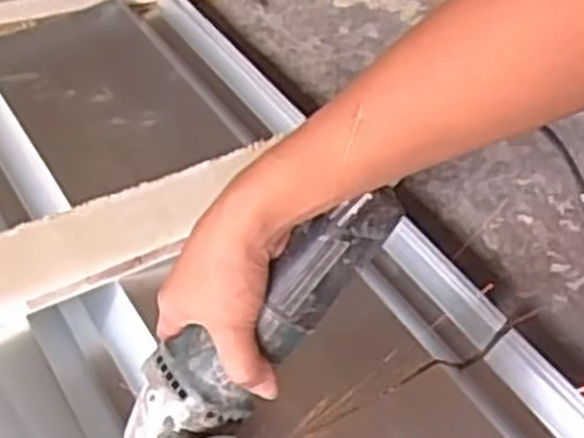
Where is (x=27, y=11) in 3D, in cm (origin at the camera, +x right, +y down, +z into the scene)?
(-30.8, -24.1, 100.5)

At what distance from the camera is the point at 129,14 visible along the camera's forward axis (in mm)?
1003

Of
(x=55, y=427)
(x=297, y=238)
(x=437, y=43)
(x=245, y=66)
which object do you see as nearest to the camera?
(x=437, y=43)

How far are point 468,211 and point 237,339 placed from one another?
35.9 cm

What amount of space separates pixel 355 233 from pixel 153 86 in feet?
1.409

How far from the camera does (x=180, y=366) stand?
0.553 m

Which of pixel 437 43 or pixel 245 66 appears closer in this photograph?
pixel 437 43

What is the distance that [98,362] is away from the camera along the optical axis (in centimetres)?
72.3

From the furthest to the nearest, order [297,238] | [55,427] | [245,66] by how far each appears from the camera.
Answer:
[245,66] > [55,427] > [297,238]

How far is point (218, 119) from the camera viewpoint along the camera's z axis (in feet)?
2.782

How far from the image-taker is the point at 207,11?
101.8 centimetres

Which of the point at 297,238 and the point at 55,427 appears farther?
the point at 55,427

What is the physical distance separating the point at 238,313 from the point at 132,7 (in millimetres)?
620

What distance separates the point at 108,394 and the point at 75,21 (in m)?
0.476

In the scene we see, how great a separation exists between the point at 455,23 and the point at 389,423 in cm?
35.1

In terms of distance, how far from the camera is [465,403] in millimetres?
666

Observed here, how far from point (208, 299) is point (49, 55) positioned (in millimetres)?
515

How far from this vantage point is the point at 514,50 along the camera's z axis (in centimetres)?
40.8

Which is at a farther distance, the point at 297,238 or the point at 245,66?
the point at 245,66

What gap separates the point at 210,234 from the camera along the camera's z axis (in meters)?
0.503

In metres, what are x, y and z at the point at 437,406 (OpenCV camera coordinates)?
(0.112, 0.146, 0.671)

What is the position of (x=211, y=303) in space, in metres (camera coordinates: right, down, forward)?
(-0.048, 0.051, 0.514)

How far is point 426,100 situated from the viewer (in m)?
0.436
